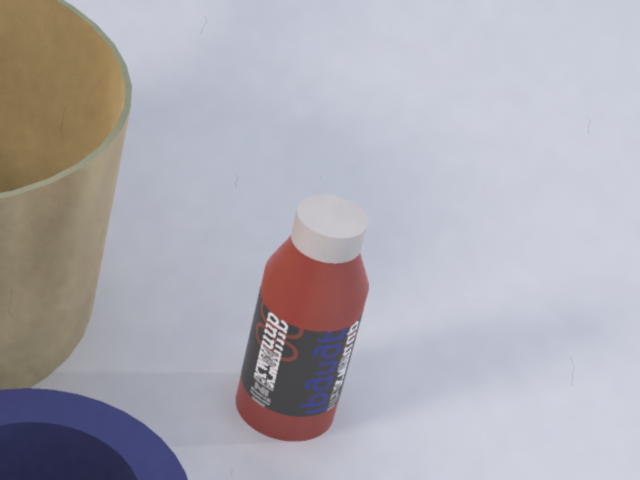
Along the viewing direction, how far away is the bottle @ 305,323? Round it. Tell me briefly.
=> The camera is separated from the bottle @ 305,323 by 0.72 meters.
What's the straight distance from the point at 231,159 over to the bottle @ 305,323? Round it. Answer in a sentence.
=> The estimated distance from the bottle @ 305,323 to the point at 231,159 is 0.22 meters.
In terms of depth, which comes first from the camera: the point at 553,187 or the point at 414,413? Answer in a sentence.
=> Between the point at 414,413 and the point at 553,187, the nearer to the camera turns out to be the point at 414,413.
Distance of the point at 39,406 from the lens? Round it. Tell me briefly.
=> The depth at the point at 39,406 is 0.67 meters.
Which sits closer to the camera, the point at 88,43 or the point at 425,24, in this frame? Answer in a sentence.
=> For the point at 88,43 versus the point at 425,24, closer to the camera is the point at 88,43.
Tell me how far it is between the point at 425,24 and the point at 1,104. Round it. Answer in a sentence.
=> The Euclidean distance from the point at 425,24 to the point at 1,104 measures 0.34 meters.
